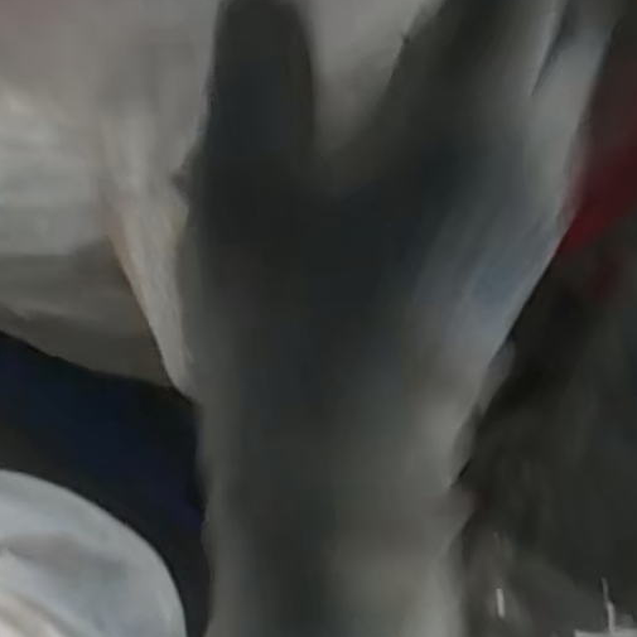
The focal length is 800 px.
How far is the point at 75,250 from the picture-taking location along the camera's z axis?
2.037ft

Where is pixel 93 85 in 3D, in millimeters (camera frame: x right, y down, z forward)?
(-118, -120, 411)

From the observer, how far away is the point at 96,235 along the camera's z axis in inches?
23.75

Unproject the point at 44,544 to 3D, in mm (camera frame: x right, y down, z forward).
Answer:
(-137, 113, 381)

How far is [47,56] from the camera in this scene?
1.298ft

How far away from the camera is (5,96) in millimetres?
427

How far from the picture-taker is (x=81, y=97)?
1.376ft

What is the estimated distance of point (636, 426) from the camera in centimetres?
42.6

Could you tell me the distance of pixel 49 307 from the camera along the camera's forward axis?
2.660 feet

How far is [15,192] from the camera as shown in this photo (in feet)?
1.809

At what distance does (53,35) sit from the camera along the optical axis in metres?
0.382
